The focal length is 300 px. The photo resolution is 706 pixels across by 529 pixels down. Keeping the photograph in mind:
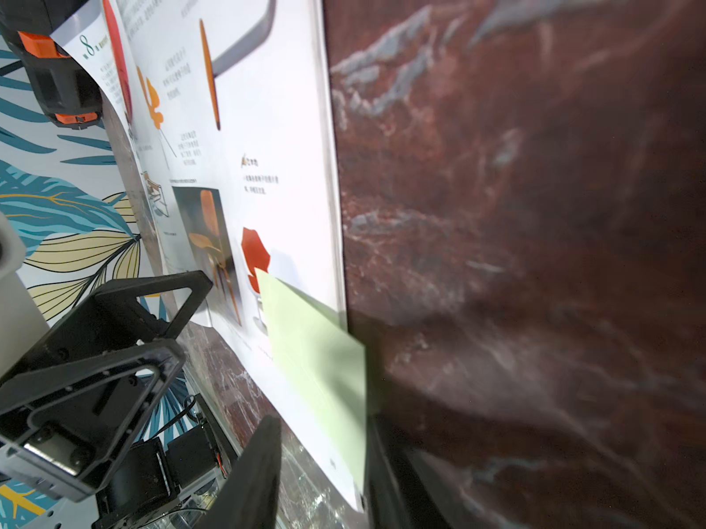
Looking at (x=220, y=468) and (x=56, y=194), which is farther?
(x=56, y=194)

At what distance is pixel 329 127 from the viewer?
73 mm

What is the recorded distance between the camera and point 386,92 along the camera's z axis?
6.0 cm

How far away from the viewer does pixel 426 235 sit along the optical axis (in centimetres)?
6.3

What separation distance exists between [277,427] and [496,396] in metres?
0.061

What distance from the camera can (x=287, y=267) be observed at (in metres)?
0.112

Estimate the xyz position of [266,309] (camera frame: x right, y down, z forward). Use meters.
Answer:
(-0.042, 0.020, 0.140)

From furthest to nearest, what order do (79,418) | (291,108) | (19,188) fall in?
(19,188)
(79,418)
(291,108)

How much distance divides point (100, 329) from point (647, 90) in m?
0.265

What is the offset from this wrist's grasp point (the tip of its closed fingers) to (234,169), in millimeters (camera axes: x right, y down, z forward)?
(-41, -87, 26)

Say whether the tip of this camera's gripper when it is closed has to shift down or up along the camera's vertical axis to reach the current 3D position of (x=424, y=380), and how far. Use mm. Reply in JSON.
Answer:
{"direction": "up", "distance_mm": 23}

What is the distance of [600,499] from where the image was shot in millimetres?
54

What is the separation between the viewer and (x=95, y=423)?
14.4 centimetres

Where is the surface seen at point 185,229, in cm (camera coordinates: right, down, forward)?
(-13.0, -2.6, 21.6)

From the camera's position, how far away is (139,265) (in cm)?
61.5

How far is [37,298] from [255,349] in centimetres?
64.1

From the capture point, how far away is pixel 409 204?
0.064 metres

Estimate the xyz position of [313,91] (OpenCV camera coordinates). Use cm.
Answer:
(-1.0, -4.1, 7.3)

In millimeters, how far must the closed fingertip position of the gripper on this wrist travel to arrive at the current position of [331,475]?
57

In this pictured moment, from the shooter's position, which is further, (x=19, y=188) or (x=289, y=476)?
(x=19, y=188)

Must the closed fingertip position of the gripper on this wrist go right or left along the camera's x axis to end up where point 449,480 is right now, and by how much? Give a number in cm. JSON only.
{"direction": "right", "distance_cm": 3.4}

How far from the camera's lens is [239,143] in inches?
4.36

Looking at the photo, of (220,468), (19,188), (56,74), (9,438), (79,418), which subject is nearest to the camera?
(9,438)

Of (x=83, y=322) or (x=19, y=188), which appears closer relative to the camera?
(x=83, y=322)

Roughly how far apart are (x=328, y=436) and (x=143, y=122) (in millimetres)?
249

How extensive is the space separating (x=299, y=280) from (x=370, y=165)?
5.3cm

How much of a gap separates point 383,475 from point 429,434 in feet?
0.053
